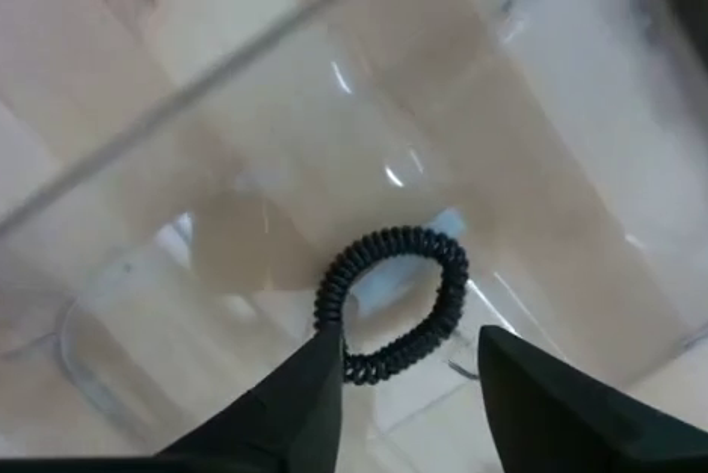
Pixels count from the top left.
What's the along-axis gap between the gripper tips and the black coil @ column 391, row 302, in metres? 0.069 metres
